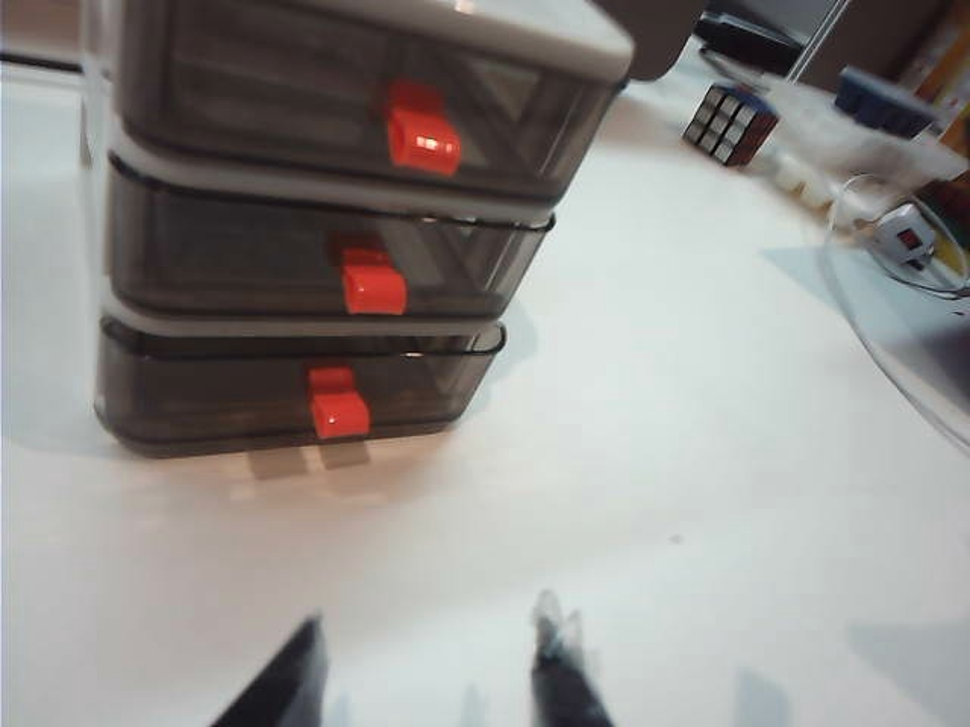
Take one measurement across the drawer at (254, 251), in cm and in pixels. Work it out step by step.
Real size ≈ 12.8 cm
Endpoints: (105, 230), (515, 289)
Size in pixels = sqrt((515 - 105)^2 + (289 - 230)^2) = 414 px
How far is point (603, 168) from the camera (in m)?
0.568
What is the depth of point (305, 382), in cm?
23.1
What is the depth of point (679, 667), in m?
0.242
